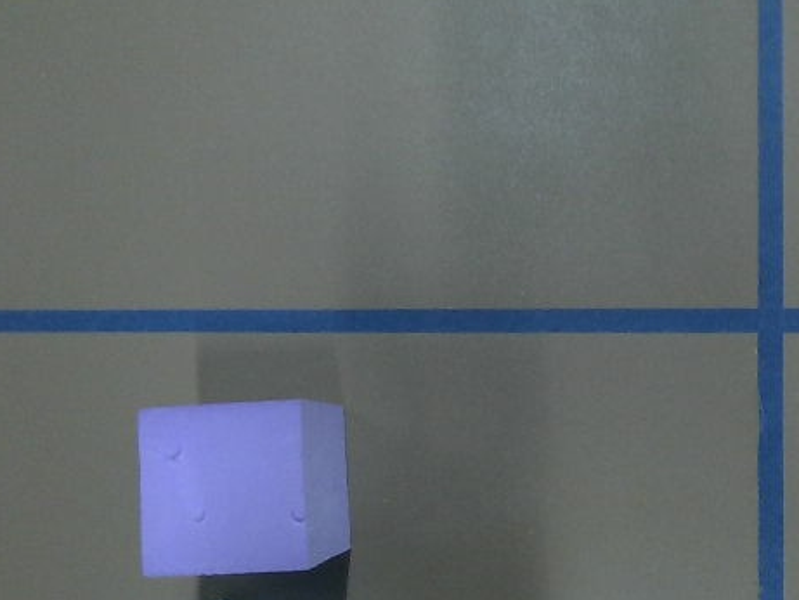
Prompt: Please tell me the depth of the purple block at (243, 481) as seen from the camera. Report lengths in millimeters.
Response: Depth: 289 millimeters.

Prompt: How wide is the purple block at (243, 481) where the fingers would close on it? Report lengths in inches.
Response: Maybe 3.1 inches.

